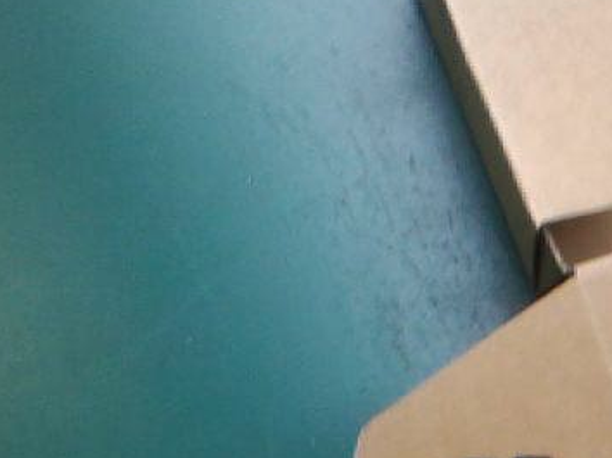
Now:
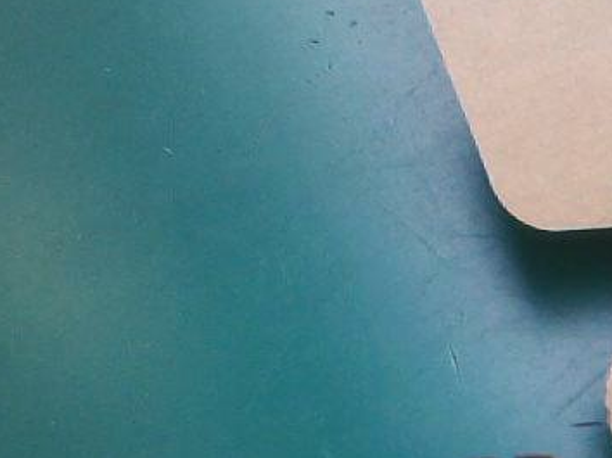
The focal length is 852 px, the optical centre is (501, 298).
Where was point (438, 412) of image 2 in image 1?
out of view
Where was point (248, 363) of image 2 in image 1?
out of view
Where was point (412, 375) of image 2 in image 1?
out of view
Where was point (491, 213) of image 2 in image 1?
out of view
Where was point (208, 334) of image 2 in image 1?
out of view
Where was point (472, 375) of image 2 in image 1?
out of view
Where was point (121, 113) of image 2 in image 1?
out of view
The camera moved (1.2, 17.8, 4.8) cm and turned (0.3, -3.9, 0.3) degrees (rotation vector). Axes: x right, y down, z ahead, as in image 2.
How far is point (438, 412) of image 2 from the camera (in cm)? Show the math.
Match in image 1: out of view, so can't triangulate
Depth ≈ 29.7 cm
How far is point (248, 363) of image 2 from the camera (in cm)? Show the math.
Match in image 1: out of view, so can't triangulate
Depth ≈ 30.6 cm
